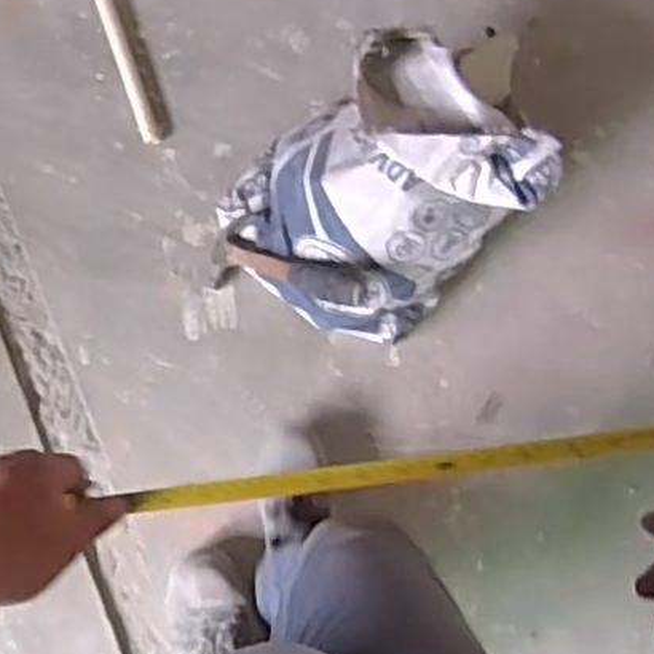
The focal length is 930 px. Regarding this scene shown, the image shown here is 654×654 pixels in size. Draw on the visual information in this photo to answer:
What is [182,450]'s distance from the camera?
1369 millimetres

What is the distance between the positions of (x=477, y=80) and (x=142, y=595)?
0.898 metres

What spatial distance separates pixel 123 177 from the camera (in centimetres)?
142.5

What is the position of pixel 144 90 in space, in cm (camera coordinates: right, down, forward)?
(-29.0, -37.6, 145.2)

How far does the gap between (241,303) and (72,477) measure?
839mm

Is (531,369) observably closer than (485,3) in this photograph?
Yes

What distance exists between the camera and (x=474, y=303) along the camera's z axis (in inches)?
55.82

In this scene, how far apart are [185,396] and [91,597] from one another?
1.007ft

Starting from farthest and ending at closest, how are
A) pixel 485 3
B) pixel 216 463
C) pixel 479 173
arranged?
pixel 485 3, pixel 216 463, pixel 479 173

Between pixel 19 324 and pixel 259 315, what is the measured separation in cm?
35.9

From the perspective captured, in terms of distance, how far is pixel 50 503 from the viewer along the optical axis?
1.772ft

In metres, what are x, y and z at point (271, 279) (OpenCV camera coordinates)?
(-0.082, -0.070, 1.384)

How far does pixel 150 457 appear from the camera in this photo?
1.362m

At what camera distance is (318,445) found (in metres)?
1.380

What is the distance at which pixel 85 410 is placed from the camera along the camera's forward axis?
4.488ft

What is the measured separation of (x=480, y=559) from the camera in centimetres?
137.4

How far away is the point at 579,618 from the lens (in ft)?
4.473

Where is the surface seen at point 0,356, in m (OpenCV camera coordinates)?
(-0.486, 0.044, 1.374)

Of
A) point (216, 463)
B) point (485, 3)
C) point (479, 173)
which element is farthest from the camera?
point (485, 3)

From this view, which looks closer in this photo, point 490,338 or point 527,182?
point 527,182

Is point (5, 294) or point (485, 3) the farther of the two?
point (485, 3)

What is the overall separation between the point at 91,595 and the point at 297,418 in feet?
1.246

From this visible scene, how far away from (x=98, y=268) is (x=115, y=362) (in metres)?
0.150
